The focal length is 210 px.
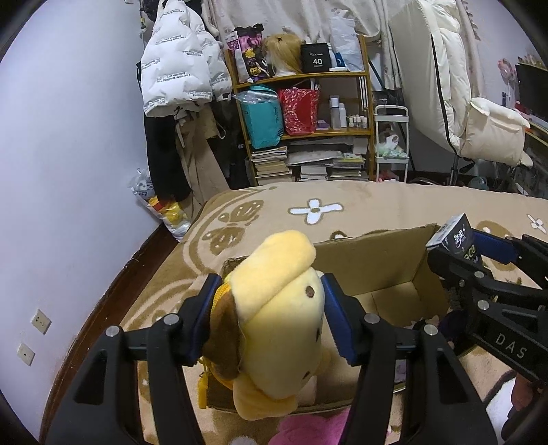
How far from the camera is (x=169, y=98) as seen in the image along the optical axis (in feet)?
2.040

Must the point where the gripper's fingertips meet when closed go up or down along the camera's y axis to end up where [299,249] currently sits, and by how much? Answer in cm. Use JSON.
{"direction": "up", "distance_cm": 2.2}

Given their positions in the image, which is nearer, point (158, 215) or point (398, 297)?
point (398, 297)

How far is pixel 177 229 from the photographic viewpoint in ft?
3.774

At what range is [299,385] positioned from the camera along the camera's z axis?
0.088 metres

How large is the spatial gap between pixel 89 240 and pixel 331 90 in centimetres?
154.0

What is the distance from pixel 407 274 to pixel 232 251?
29.4 centimetres

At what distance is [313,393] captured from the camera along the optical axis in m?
0.168

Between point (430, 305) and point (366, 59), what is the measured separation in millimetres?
1091

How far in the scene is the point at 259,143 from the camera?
105.0cm

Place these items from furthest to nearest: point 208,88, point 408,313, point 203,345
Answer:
point 208,88, point 408,313, point 203,345

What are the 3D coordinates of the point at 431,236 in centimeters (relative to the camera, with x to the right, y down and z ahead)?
(18.9, 1.6, 19.8)

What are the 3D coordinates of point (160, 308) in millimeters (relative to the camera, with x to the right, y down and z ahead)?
(-188, 144, 304)

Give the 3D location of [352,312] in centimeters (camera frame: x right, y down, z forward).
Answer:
(3.3, 3.7, 7.7)

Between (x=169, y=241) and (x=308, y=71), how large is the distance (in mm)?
1291

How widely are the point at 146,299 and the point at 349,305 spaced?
379 millimetres

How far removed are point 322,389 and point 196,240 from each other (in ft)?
1.266

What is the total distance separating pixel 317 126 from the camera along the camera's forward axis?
108.6 cm

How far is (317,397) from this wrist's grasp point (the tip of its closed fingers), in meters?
0.162

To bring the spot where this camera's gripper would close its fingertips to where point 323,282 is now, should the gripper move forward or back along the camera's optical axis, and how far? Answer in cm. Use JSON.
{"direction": "back", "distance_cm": 2.6}

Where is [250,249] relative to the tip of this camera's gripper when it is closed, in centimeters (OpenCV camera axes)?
(-3.6, 1.1, 24.5)

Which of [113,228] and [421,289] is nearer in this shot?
[421,289]

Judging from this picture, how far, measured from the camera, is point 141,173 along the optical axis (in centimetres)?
98.5

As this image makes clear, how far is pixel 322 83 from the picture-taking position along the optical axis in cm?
101.6

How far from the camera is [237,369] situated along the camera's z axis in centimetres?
8.1

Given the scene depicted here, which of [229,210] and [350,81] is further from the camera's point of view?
[350,81]

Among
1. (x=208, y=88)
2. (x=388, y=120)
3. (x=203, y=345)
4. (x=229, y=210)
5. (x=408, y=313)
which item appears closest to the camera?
(x=203, y=345)
